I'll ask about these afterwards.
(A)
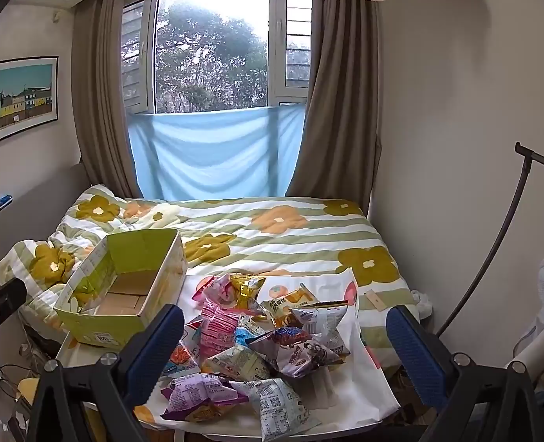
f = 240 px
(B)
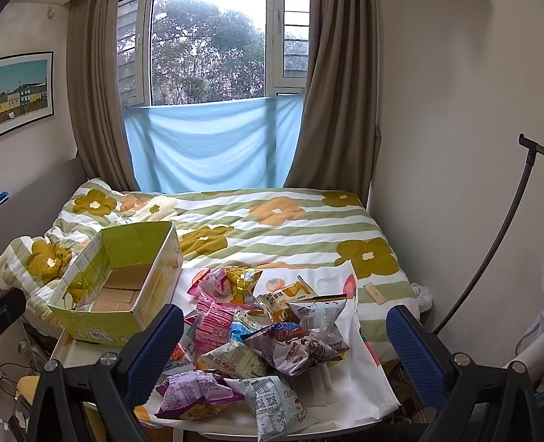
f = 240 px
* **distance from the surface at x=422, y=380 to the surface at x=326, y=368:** 0.32 meters
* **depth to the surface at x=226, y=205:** 1.26 meters
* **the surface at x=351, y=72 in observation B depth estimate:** 1.29 meters
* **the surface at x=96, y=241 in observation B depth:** 0.55 meters
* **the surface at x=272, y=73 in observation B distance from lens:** 1.46 meters
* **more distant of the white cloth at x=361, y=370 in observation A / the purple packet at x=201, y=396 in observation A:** the white cloth
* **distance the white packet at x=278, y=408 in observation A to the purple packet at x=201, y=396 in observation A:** 0.11 meters
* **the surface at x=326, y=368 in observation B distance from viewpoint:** 0.33 meters
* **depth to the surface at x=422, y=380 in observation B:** 0.07 meters
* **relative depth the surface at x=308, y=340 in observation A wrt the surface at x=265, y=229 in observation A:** -0.82 meters
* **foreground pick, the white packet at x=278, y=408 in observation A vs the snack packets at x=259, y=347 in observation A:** the white packet
